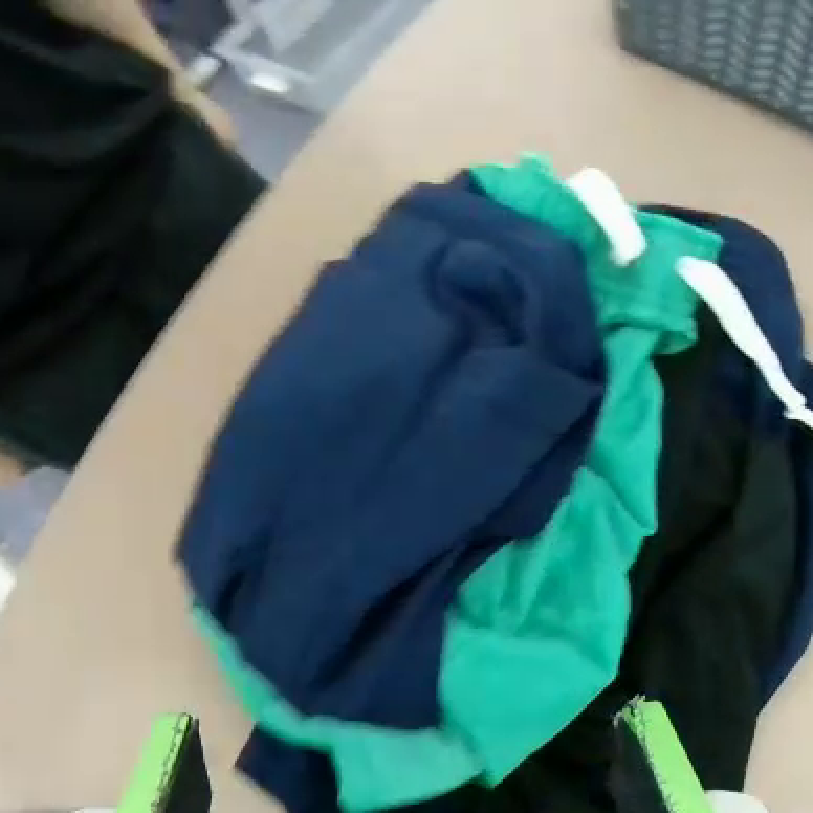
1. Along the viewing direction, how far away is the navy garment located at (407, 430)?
Its depth is about 0.271 m.
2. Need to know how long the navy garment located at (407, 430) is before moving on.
I'd put the navy garment located at (407, 430) at 0.205 m.
